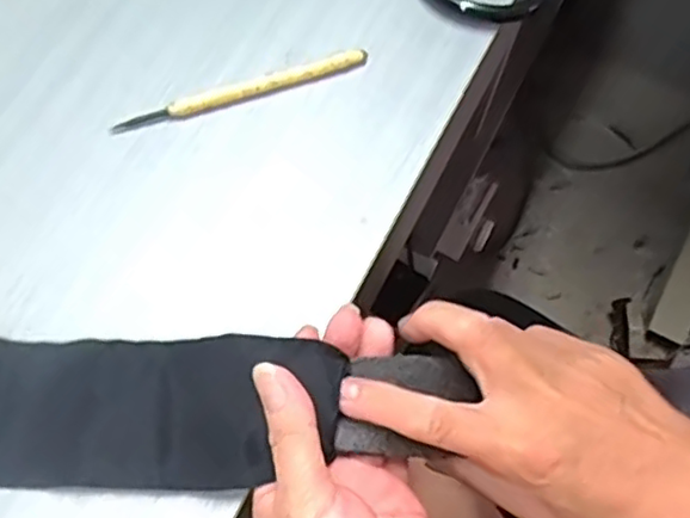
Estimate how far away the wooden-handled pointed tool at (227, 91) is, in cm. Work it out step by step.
Edge pixels: (109, 131), (368, 55)
Real size across the line of sight ≈ 15.1 cm
Size in pixels = √((368 − 109)² + (131 − 55)²) = 270 px
Focal length ≈ 740 px
Distance = focal length × real size / size in pixels = 740 × 15.1 / 270 = 41.4 cm
